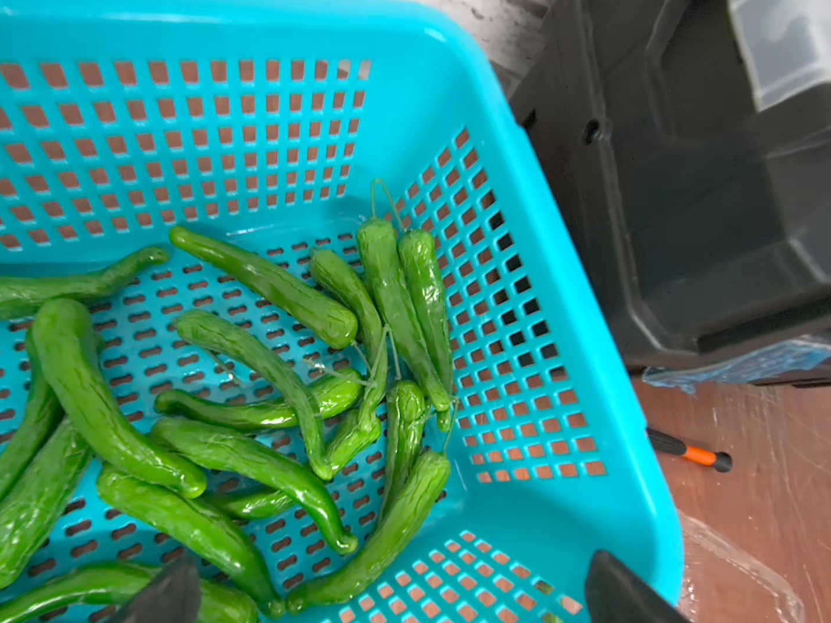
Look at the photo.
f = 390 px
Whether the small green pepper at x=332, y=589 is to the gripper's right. no
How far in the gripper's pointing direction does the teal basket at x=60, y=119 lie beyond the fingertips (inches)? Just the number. 3.9
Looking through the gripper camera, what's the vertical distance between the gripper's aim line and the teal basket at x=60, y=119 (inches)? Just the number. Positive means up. +3.6
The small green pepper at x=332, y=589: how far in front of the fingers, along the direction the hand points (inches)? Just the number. 2.0
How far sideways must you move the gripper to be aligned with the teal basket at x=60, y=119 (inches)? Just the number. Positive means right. -4.9
